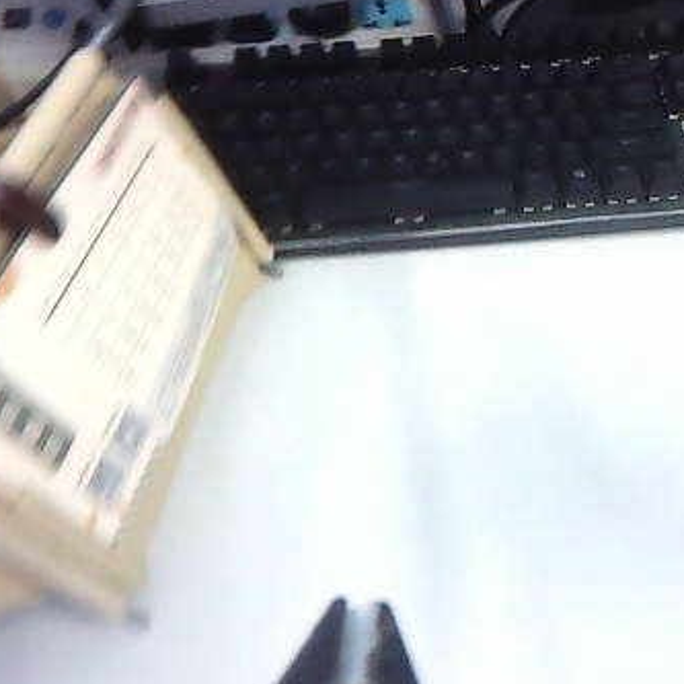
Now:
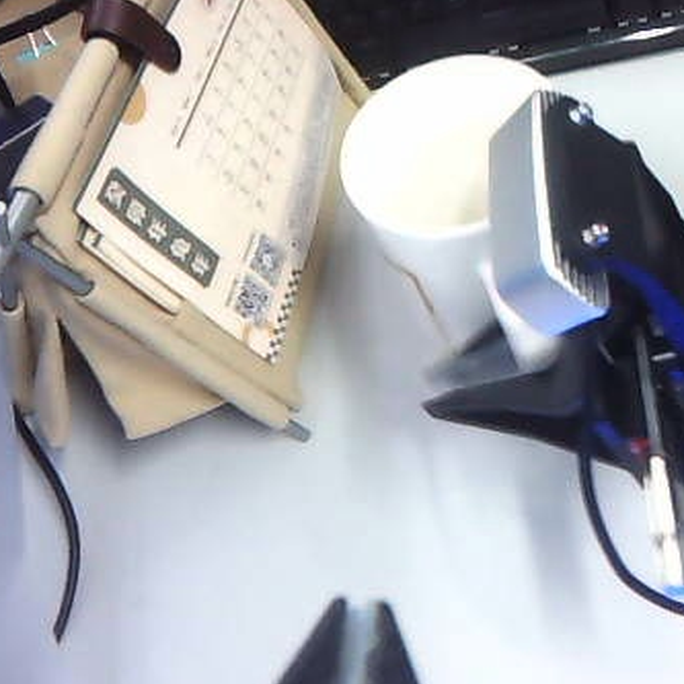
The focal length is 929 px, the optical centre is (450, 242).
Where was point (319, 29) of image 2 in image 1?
[223, 186]
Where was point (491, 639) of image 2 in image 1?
out of view
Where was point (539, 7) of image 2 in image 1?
[448, 183]
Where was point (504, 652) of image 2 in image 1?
out of view
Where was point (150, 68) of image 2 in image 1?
[27, 243]
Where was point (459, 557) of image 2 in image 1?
out of view
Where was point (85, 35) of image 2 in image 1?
out of view
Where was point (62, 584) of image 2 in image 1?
out of view
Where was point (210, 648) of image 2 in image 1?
out of view
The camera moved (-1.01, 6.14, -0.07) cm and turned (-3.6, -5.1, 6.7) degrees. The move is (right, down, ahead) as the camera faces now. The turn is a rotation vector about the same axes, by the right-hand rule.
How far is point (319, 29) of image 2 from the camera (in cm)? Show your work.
Match in image 1: (223, 186)
Lens distortion: small
With the camera's turn undone = (223, 186) rotated by (3.6, 5.1, -6.7) degrees = (300, 151)
Parallax in y = 151 - 29 = 122 px
Pixels from centre = 151 - 242 = -91 px
Depth = (focal length * move down - pixels from centre * move ahead) / parallax = (929 * 6.14 - (-91) * (-0.07)) / 122 = (5704.06 - 6.37) / 122 = 5697.69 / 122 = 46.7 cm
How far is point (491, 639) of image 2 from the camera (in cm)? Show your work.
Match in image 1: out of view, so can't triangulate
Depth by eye ≈ 35.5 cm
